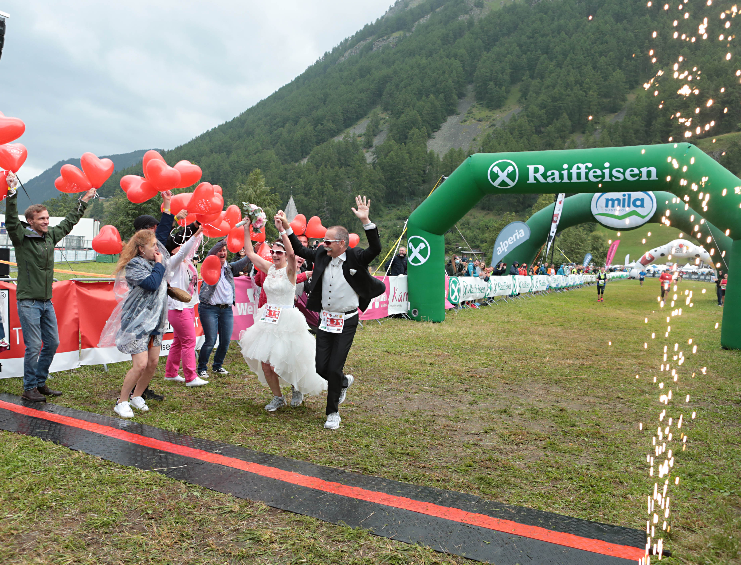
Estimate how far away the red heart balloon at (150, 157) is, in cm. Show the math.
Endpoints: (143, 173), (163, 157)
Actual size ≈ 30.8 cm
Size in pixels = √((163 − 143)² + (173 − 157)²) = 26 px
Focal length ≈ 480 px
Distance = focal length × actual size / size in pixels = 480 × 30.8 / 26 = 568.6 cm
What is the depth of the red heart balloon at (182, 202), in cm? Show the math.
Endpoints: (184, 192), (175, 215)
Actual size ≈ 29.8 cm
Size in pixels = √((184 − 175)² + (215 − 192)²) = 25 px
Distance = focal length × actual size / size in pixels = 480 × 29.8 / 25 = 572.2 cm
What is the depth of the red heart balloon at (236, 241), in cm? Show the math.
Endpoints: (235, 226), (235, 253)
Actual size ≈ 38.0 cm
Size in pixels = 253 − 226 = 27 px
Distance = focal length × actual size / size in pixels = 480 × 38.0 / 27 = 675.6 cm
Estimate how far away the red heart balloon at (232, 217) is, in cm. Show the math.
Endpoints: (239, 208), (226, 221)
Actual size ≈ 27.1 cm
Size in pixels = √((239 − 226)² + (221 − 208)²) = 18 px
Distance = focal length × actual size / size in pixels = 480 × 27.1 / 18 = 722.7 cm
